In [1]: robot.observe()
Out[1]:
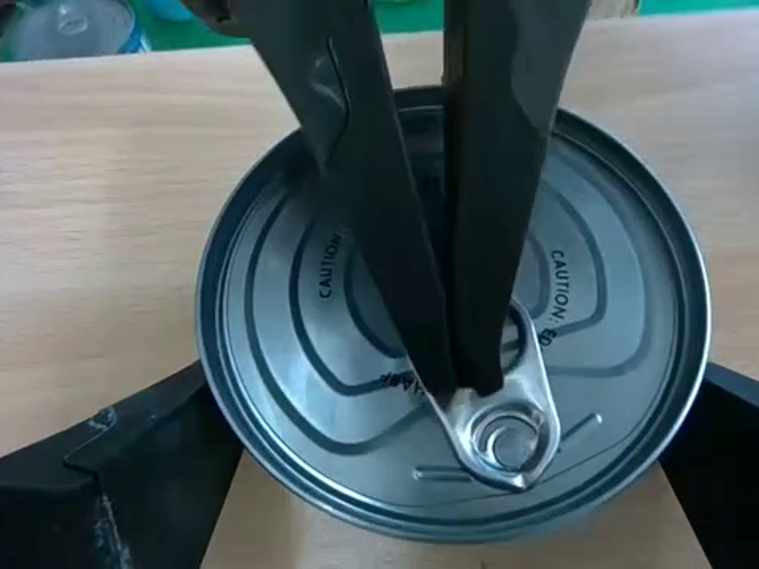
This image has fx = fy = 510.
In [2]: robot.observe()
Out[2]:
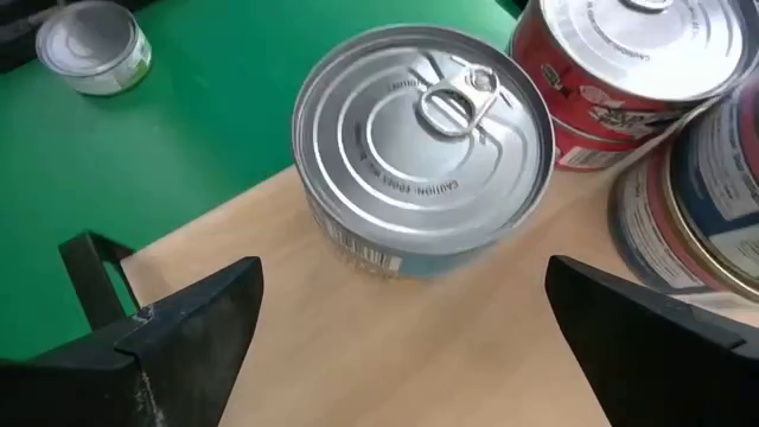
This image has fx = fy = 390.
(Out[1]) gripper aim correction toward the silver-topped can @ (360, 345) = 2 centimeters to the left, then 1 centimeter up
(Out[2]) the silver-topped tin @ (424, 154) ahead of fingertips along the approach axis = 3 centimeters
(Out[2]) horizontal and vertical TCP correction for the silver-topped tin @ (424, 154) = 0 centimeters to the right, then 3 centimeters up
